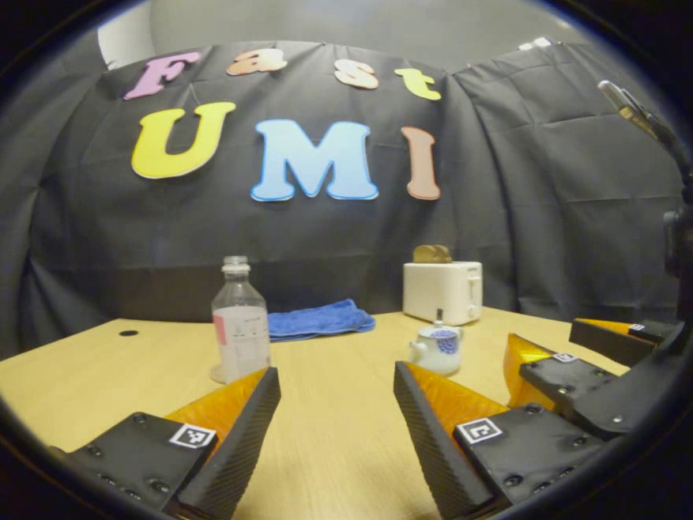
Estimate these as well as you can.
**Question:** If you measured from the camera, how much farther would point [499, 202] be than point [178, 160] in inches? Just the number.
**Answer:** 7.5

**Question:** the depth at point [367, 408] in inches? Just the number.
**Answer:** 10.2

**Question:** Estimate the camera's range to point [363, 175]. (in inches) Just the number.
**Answer:** 30.8

**Question:** How far back from the lens is point [484, 375] in inches? Just the number.
**Answer:** 11.6

**Question:** Say how far point [484, 375] is from point [367, 408]. (in inches) Just the number.
**Answer:** 7.2

**Question:** Straight-line distance, point [499, 202] to point [178, 160] in inches? Just the number.
**Answer:** 45.4

